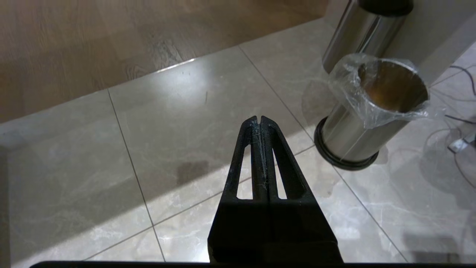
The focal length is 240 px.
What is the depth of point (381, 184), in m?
0.805
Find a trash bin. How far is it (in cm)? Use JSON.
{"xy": [371, 115], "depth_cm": 57.1}
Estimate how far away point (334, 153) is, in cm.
82.6
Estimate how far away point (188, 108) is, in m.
0.953
